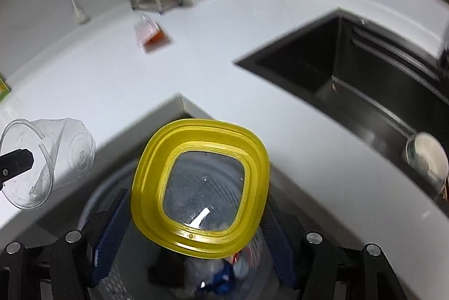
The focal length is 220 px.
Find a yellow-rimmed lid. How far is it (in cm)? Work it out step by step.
Pixel: (177, 187)
Edge pixels: (184, 254), (217, 120)
Size in the image = sqrt((217 - 184)^2 + (254 - 120)^2) = 138 px
Real size: about 7.3 cm
Distance = focal length * real size / size in the image = 220 * 7.3 / 138 = 11.6 cm
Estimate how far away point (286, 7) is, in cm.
44.8
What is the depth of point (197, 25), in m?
0.444
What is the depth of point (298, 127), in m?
0.219
